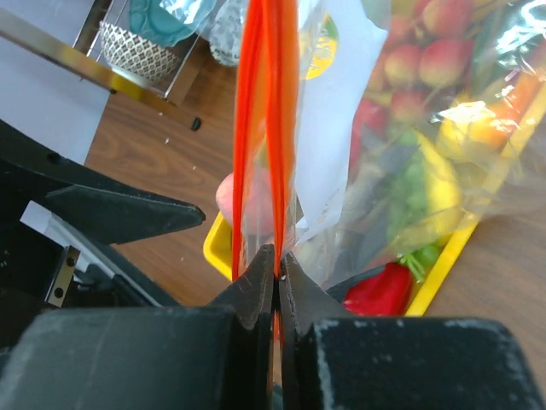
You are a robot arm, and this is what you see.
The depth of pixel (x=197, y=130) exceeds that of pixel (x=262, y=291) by 18 inches.
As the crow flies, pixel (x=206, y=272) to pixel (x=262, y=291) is 16 inches.
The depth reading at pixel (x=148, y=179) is 23 inches.
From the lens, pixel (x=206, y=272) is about 19 inches away.
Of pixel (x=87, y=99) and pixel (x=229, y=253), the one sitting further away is pixel (x=87, y=99).
